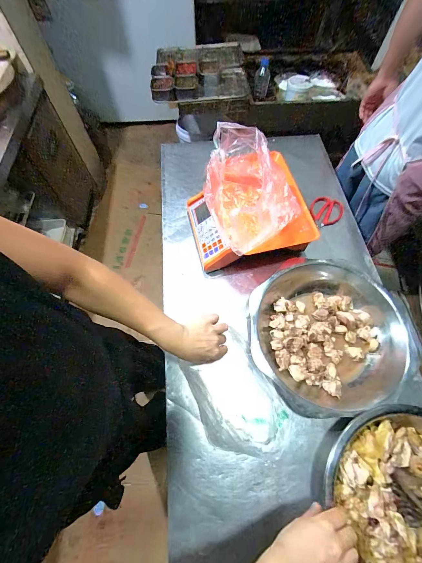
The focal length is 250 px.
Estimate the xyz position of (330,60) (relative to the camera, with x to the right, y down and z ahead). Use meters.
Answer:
(0.574, -1.056, 1.208)

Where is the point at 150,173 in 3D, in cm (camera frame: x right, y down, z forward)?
(-47.2, -84.5, 197.9)

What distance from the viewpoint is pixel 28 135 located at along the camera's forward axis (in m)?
1.248

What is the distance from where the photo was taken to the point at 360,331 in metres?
0.620

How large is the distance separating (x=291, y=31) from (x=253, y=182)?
1031 millimetres

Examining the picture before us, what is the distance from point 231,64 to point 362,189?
0.936 meters

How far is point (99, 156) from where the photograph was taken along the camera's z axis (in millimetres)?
1848

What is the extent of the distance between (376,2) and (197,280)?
1.291 m

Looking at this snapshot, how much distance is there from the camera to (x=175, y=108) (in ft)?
7.647

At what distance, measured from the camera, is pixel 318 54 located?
1219 mm

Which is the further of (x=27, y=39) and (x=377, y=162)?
(x=27, y=39)

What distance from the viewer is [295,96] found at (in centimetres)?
135.5

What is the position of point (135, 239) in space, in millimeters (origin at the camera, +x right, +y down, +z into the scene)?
(-530, -294, 1774)

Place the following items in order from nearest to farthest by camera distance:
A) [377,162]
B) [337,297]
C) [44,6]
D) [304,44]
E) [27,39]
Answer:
1. [337,297]
2. [377,162]
3. [27,39]
4. [304,44]
5. [44,6]

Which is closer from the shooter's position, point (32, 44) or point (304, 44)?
point (32, 44)

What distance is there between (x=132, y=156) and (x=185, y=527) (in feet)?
7.222

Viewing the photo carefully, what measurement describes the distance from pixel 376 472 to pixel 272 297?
15.74 inches

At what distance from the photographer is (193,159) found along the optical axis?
3.041 ft

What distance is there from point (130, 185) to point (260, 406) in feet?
5.987

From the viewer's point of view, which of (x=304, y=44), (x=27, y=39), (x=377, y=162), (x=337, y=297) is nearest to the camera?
(x=337, y=297)

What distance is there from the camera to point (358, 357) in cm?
60.0

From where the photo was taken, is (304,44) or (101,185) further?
(101,185)

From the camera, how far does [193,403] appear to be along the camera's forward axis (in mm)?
573
